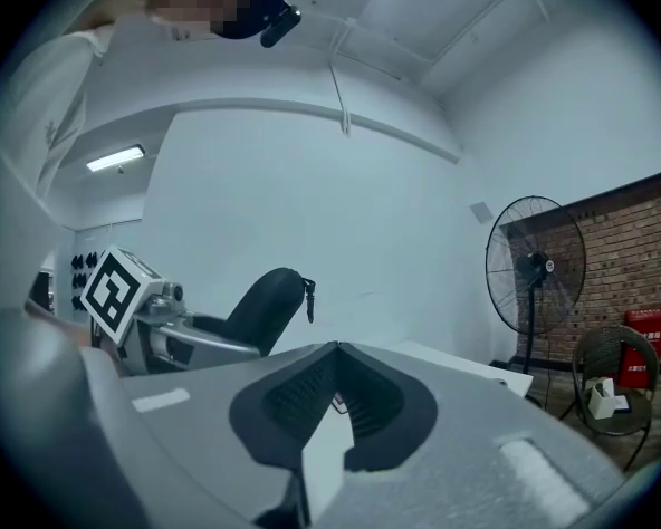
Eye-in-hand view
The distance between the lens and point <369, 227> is 32 inches.
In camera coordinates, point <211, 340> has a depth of 5 inches.
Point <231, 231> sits 24 inches from the camera.
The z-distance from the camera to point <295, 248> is 27 inches.
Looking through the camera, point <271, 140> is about 28 inches away.
